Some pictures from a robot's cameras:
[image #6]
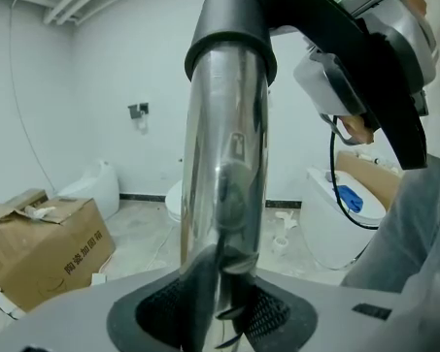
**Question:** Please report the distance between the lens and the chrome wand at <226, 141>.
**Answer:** Approximately 0.07 metres

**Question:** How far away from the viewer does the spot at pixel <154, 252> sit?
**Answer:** Approximately 0.92 metres

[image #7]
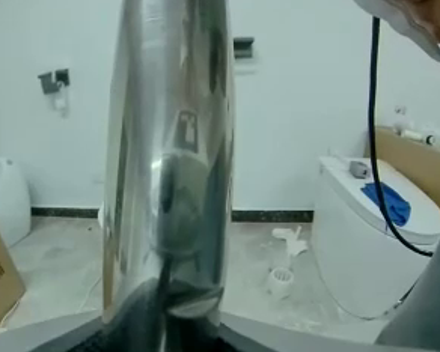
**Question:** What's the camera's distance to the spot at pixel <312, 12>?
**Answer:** Approximately 1.21 metres

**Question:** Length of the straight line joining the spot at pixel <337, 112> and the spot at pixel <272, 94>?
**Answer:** Approximately 0.43 metres

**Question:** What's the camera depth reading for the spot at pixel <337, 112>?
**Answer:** Approximately 1.42 metres

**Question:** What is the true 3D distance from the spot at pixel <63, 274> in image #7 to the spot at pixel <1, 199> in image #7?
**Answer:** Approximately 0.68 metres

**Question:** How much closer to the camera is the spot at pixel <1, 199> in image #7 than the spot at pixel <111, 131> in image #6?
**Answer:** 0.39 metres

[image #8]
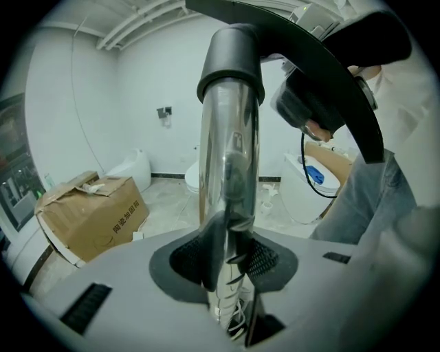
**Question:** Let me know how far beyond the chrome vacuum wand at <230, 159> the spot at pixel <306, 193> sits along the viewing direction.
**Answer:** Approximately 0.61 metres

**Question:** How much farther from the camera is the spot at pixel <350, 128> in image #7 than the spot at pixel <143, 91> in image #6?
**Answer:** 0.22 metres

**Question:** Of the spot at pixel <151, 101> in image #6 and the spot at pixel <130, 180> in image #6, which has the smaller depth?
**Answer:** The spot at pixel <151, 101> in image #6

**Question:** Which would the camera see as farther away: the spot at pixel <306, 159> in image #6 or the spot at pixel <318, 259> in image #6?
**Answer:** The spot at pixel <306, 159> in image #6

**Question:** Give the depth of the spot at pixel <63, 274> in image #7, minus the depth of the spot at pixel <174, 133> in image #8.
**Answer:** -0.38 metres

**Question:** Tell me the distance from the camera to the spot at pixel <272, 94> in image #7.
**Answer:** Approximately 1.35 metres

